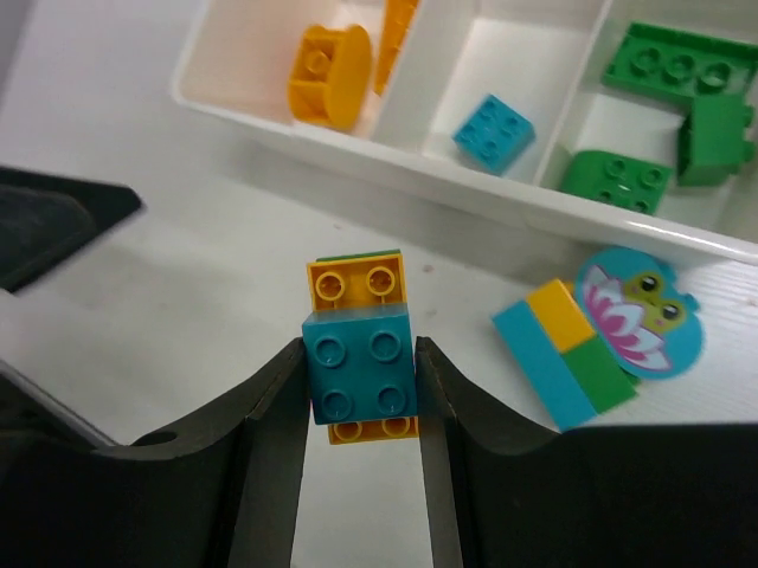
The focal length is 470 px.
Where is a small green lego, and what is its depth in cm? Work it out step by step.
Location: (714, 148)
Opposite edges: (716, 95), (716, 185)
Span in pixels = 185 - 95 = 90 px
Actual span: about 4.0 cm
Distance from the camera = focal length * actual span / span in pixels = 470 * 4.0 / 90 = 20.9 cm
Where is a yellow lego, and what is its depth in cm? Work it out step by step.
Location: (553, 307)
Opposite edges: (542, 288), (578, 344)
Span in pixels = sqrt((578 - 542)^2 + (344 - 288)^2) = 67 px
Actual span: about 3.1 cm
Distance from the camera = focal length * actual span / span in pixels = 470 * 3.1 / 67 = 21.7 cm
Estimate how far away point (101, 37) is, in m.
0.439
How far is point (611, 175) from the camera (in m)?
0.223
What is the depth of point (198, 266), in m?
0.356
